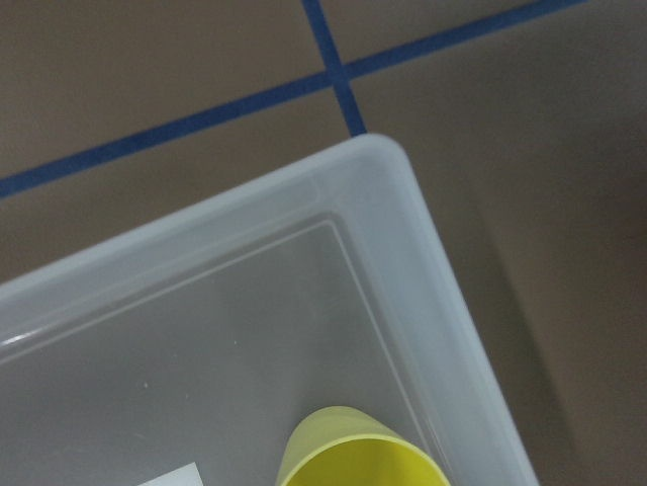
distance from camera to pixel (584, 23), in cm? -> 29.3 centimeters
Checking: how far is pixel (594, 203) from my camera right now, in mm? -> 287 millimeters
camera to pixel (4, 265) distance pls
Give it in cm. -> 24.6 centimeters
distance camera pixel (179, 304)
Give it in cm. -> 25.3 centimeters
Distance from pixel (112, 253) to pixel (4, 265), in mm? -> 132 millimeters
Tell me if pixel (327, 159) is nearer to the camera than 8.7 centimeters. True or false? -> false
